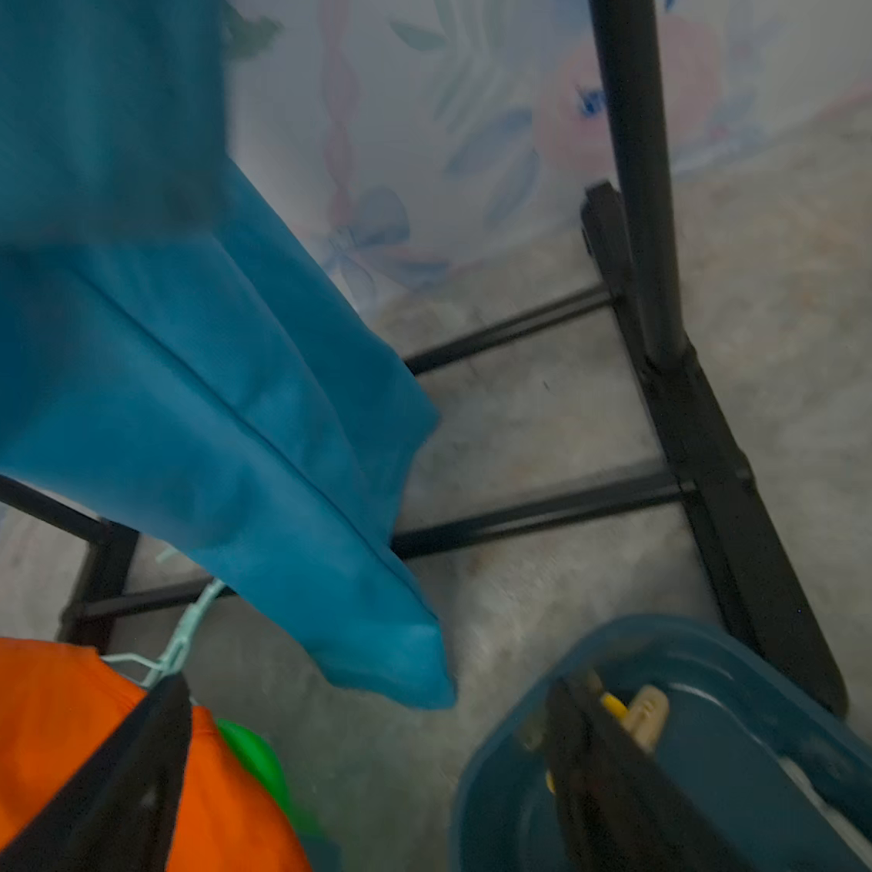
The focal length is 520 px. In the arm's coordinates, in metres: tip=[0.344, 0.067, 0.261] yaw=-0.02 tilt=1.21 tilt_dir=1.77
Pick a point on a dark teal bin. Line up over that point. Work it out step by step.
Dark teal bin: at (744, 719)
Going straight down, the gripper lands at: (619, 809)
Offset right in the picture ≈ 0.067 m
Offset up in the picture ≈ 0.031 m
Picture right, in the arm's axes = (cos(yaw), sin(yaw)) = (cos(-0.02), sin(-0.02)) = (1.000, -0.020)
Picture up, in the arm's axes = (-sin(yaw), cos(yaw)) = (0.020, 1.000)
Move = offset right × picture right + offset up × picture up = 0.067 × (1.000, -0.020) + 0.031 × (0.020, 1.000) = (0.068, 0.030) m
Target = tip + move = (0.344, 0.067) + (0.068, 0.030) = (0.412, 0.097) m
Distance to move = √(0.068² + 0.030²) = 0.074 m
Lined up already (within 0.02 m)? 0.074 ≥ 0.02, so no
